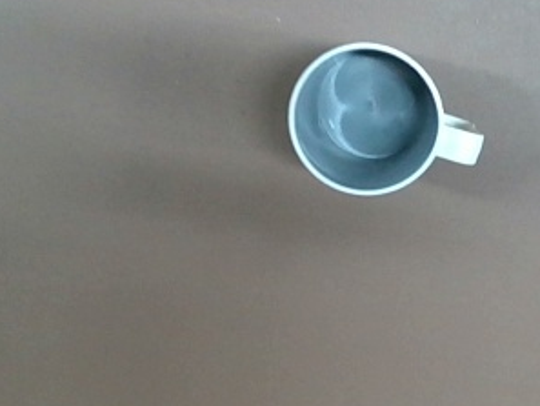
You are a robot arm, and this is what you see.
1. Checking: how far is point (x=515, y=232) from my camera right now? Give it in centimetres. Reply in plain English.
The estimated depth of point (x=515, y=232) from the camera is 46.0 cm.
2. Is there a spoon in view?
No, there is no spoon in view.
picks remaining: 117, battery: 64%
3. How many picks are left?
117 picks
4. From the camera, how far is point (x=453, y=357)? Give it in centimetres. Reply in plain English.
From where the picture was taken, point (x=453, y=357) is about 48.9 cm away.
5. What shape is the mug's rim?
Round
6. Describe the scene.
A white mug with a grey-looking interior is seen from above on a plain brownish surface. Its handle points to the right. The rest of the surface is bare, with soft shadows across it.
7. Is the cup at pixel (x=368, y=115) in excess of 20 cm from the lens?
yes
8. How far back from the lens is point (x=110, y=97)? Give it in centimetres. Reply in plain English.
Point (x=110, y=97) appears at a camera distance of 49.4 cm.
